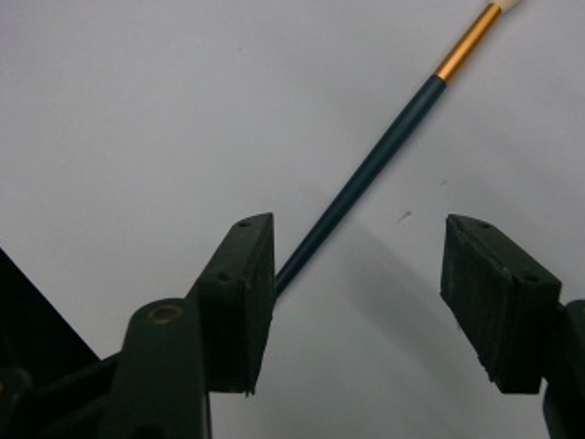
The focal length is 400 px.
What depth would a depth sensor at the camera report for the paintbrush at (379, 165)? (in cm) No need to be exact. Spell it out. Answer: fourteen centimetres
Could you work out the distance between the surface at (165, 322) and the paintbrush at (379, 165)? (in cm) No need to be exact. Spell it out. Answer: ten centimetres
What's the camera's distance to the surface at (218, 123)? (in cm) No need to be exact. Spell it out. Answer: sixteen centimetres
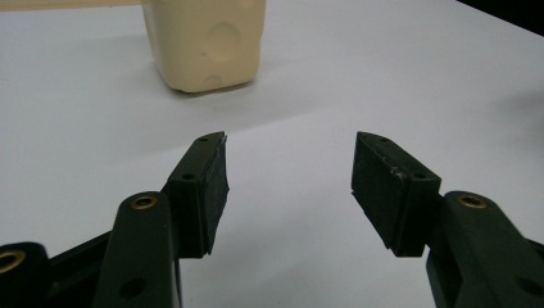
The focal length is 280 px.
What depth would a depth sensor at the camera report for the cup at (203, 41)? (in cm) No need to be exact. Spell it out. Answer: twenty centimetres
Could you work out the distance between the surface at (318, 263) and the cup at (203, 41)? (in cm) No need to be exact. Spell it out. Answer: sixteen centimetres
What's the camera's distance to the surface at (155, 50)? (in cm) No need to be exact. Spell it out. Answer: twenty-two centimetres
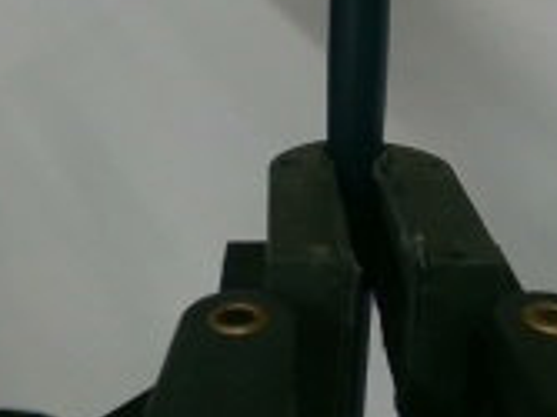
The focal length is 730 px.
What depth would a depth sensor at the camera report for the surface at (211, 61)? (in cm) No need to be exact. Spell it out. Answer: twenty-eight centimetres
Could you work out the distance between the surface at (111, 188) and the surface at (68, 105)? (in cm) No need to be exact. Spell it out. Answer: four centimetres
What's the camera's distance to the surface at (241, 41)? (in cm) No need to be exact. Spell it out. Answer: twenty-eight centimetres
